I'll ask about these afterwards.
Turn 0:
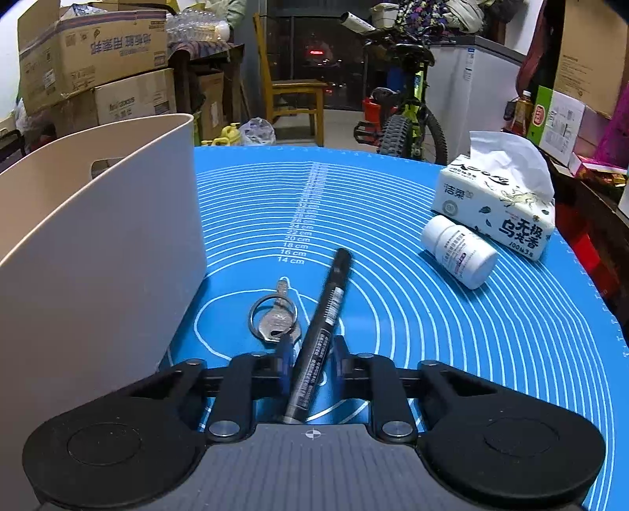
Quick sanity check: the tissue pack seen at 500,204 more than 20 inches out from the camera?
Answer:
no
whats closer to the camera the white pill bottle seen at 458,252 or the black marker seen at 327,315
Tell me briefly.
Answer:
The black marker, I think.
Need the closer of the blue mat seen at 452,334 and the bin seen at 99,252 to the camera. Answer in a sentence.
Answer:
That would be the bin.
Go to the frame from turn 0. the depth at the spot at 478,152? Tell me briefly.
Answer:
11.1 inches from the camera.
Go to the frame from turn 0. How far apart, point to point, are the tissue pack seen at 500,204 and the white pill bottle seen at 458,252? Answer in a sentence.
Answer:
I get 3.8 inches.
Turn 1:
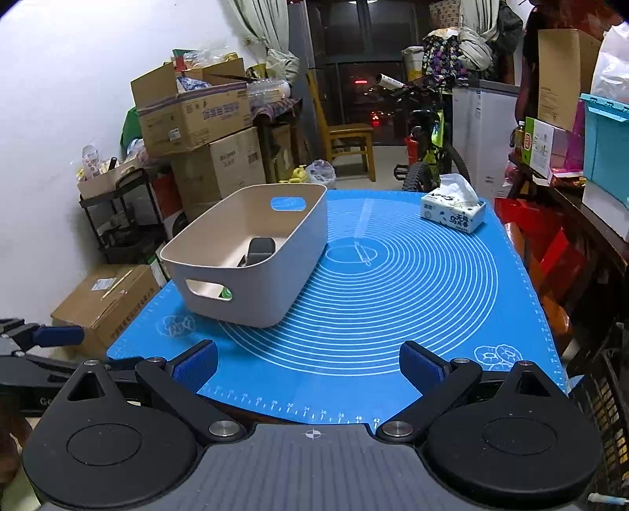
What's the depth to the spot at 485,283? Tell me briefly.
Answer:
17.1 inches, roughly.
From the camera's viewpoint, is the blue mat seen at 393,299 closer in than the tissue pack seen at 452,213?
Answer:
yes
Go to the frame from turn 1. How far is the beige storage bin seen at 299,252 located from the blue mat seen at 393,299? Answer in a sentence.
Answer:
That's roughly 6.3 inches.
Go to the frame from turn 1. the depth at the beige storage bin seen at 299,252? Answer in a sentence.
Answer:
I'd say 16.7 inches.
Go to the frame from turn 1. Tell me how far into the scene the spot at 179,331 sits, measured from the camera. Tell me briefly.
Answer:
Around 17.0 inches.
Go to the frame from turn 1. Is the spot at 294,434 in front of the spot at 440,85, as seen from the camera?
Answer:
yes
